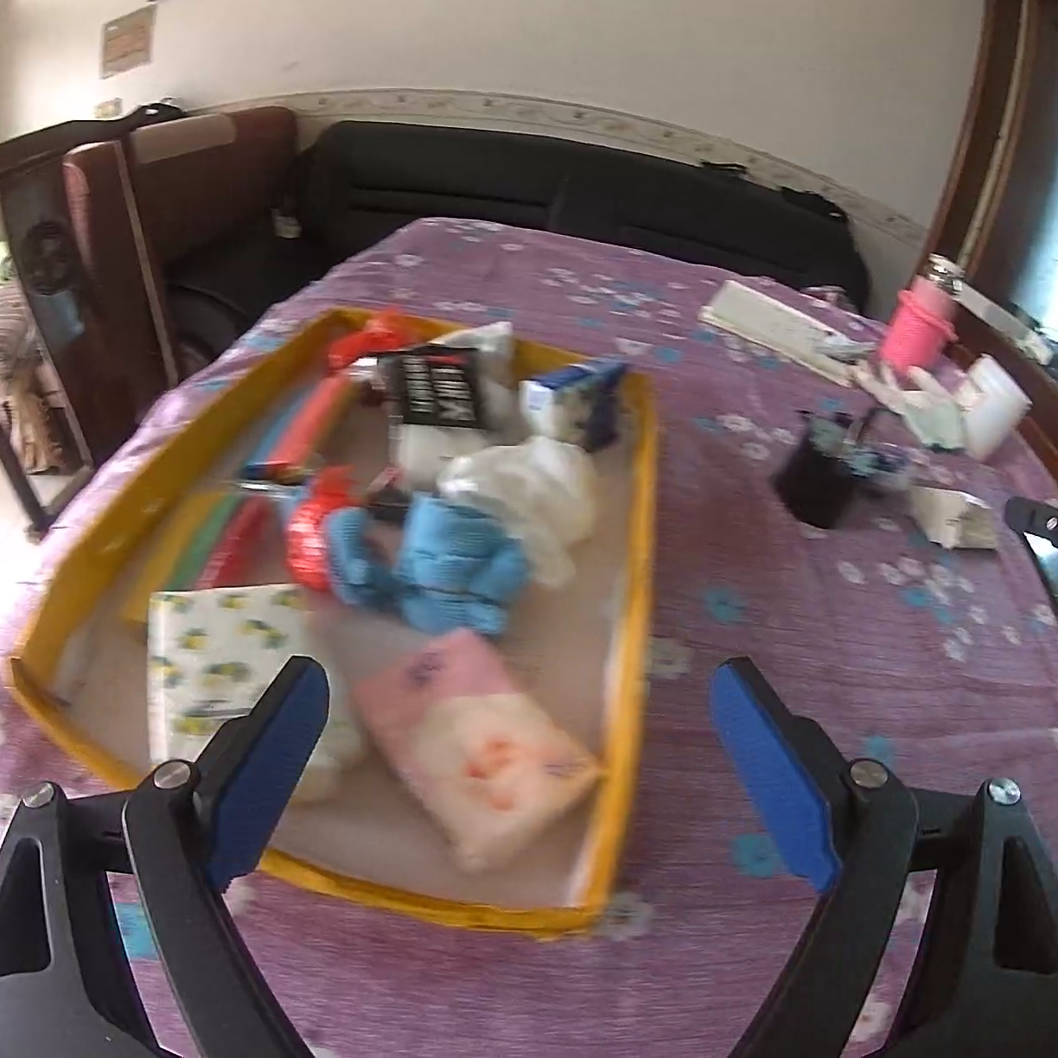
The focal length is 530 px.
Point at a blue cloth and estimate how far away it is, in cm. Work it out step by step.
Position in the image: (463, 572)
Opposite edges: (399, 554), (519, 593)
Size in pixels = sqrt((519 - 399)^2 + (593 - 554)^2) = 126 px
Real size: about 4.9 cm
Distance from the camera = focal length * real size / size in pixels = 530 * 4.9 / 126 = 20.6 cm
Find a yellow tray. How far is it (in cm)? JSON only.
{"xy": [185, 462], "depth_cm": 23.4}
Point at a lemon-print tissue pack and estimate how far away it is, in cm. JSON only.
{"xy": [219, 646], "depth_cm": 14.8}
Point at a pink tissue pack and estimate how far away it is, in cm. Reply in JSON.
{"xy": [478, 751], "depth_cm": 16.0}
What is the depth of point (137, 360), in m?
0.969
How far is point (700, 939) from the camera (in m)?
0.139
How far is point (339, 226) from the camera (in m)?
1.382
